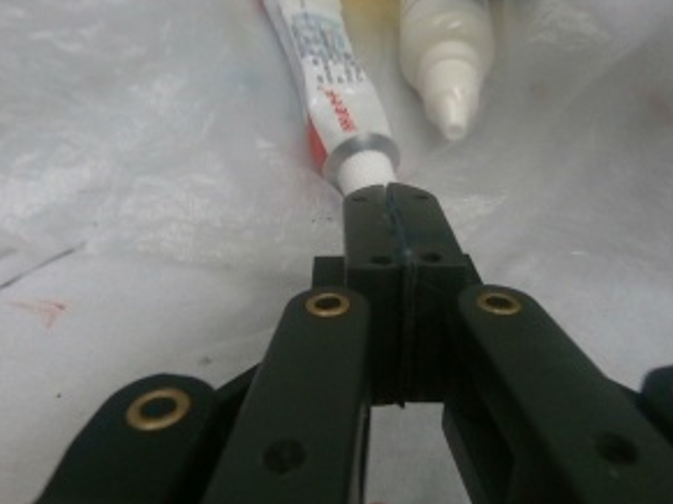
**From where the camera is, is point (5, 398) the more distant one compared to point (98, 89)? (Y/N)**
N

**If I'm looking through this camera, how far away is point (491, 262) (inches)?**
Its depth is about 5.3 inches.

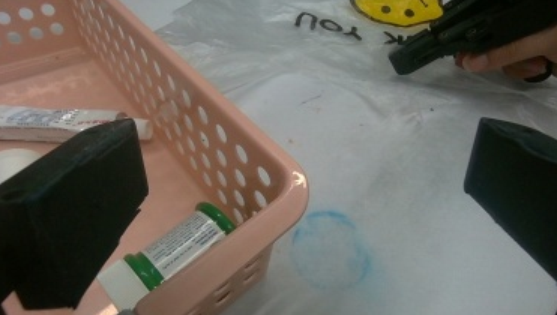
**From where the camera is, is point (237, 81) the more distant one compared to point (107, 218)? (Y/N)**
Y

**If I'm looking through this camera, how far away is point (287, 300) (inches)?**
Its depth is about 6.6 inches.

